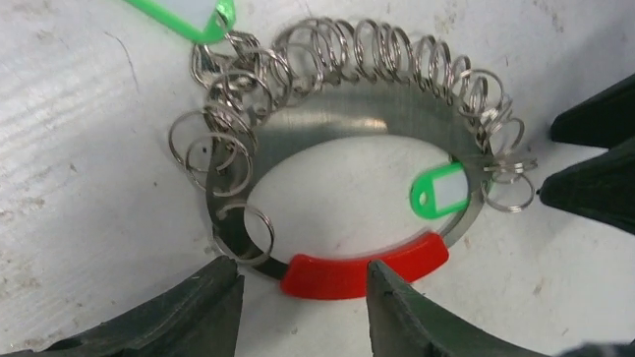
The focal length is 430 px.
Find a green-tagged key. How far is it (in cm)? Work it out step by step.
Pixel: (440, 195)
Opposite edges: (431, 169), (446, 214)
Apparent size = sqrt((446 - 431)**2 + (214 - 169)**2) = 47 px
Physical size ~ 2.3 cm
Depth = focal length * physical size / apparent size = 430 * 2.3 / 47 = 21.0 cm
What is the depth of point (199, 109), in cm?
14.7
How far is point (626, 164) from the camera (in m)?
0.157
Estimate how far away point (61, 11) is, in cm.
12.5
